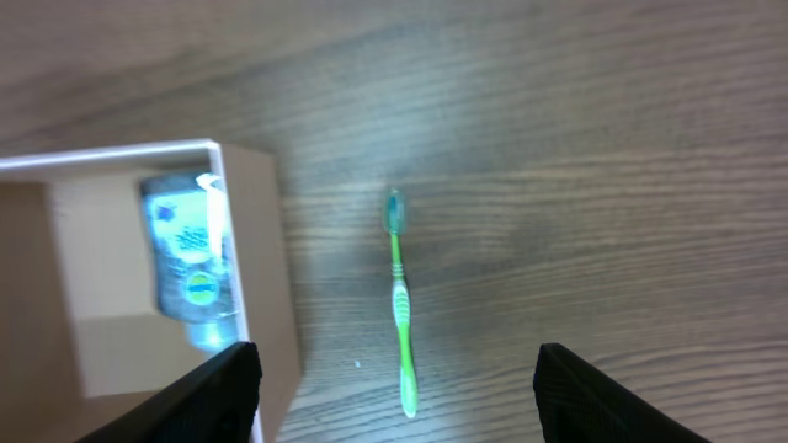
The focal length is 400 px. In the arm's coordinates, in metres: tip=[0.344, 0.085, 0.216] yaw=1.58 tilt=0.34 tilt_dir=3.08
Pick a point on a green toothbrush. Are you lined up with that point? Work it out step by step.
Green toothbrush: at (395, 202)
Where the gripper would land: (384, 236)
Offset right in the picture ~ 0.009 m
Offset up in the picture ~ 0.028 m
Picture right, in the arm's axes = (cos(yaw), sin(yaw)) = (cos(1.58), sin(1.58)) = (-0.009, 1.000)
Picture up, in the arm's axes = (-sin(yaw), cos(yaw)) = (-1.000, -0.009)
Move = offset right * picture right + offset up * picture up = 0.009 * (-0.009, 1.000) + 0.028 * (-1.000, -0.009) = (-0.028, 0.009) m
New position = tip + move = (0.344, 0.085) + (-0.028, 0.009) = (0.316, 0.094) m
Distance to move = sqrt((-0.028)**2 + 0.009**2) = 0.029 m
Lined up (within 0.02 m)? 0.029 >= 0.02, so no
